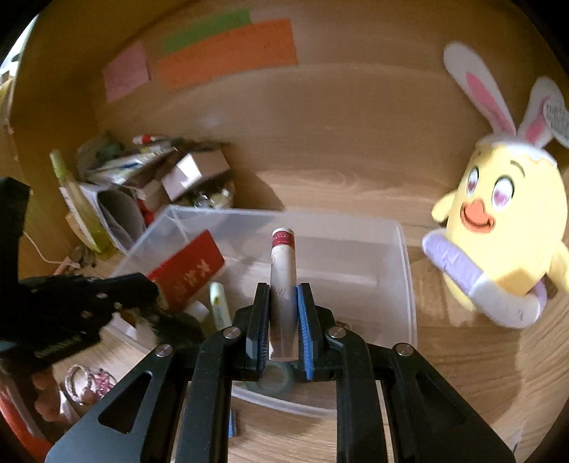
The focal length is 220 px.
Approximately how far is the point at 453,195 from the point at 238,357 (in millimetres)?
290

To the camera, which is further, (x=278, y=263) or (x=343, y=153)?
(x=343, y=153)

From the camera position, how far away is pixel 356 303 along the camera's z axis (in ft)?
0.684

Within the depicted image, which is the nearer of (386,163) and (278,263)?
(278,263)

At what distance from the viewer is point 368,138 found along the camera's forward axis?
22.8 cm

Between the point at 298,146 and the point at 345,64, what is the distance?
0.404ft

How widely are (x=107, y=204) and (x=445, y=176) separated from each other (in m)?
0.447

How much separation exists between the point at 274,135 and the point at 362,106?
119mm

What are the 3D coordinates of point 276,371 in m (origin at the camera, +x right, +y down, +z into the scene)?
(-0.003, 0.109, 0.154)

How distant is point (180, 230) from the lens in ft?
0.856

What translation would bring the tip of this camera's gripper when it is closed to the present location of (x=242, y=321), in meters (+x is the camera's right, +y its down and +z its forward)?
(-0.018, 0.001, -0.038)

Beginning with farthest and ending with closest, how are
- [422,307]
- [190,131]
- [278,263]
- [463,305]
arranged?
[190,131]
[422,307]
[463,305]
[278,263]

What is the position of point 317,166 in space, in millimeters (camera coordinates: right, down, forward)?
(48, -91, 276)

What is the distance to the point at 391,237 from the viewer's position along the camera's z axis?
0.622 ft

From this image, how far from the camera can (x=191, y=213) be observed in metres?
0.238

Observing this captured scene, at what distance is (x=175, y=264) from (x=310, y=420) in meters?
0.192

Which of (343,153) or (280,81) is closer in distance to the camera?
(280,81)

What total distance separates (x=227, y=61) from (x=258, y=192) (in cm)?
20.2

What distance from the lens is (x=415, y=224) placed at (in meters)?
0.276

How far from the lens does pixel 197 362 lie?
0.061 metres

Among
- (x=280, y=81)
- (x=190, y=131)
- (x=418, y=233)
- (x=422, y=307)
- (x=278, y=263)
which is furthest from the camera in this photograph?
(x=190, y=131)

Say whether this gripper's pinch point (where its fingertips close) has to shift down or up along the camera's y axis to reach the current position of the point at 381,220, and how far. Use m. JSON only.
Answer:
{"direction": "up", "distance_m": 0.051}

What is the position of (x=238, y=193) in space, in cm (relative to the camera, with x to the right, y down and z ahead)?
(-6.8, -6.9, 34.5)

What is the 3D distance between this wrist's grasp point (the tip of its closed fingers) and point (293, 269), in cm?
1.8

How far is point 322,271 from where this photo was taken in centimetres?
24.4

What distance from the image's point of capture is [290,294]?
0.380 feet

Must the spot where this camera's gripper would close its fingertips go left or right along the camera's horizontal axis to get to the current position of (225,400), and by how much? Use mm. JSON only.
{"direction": "left", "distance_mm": 18}
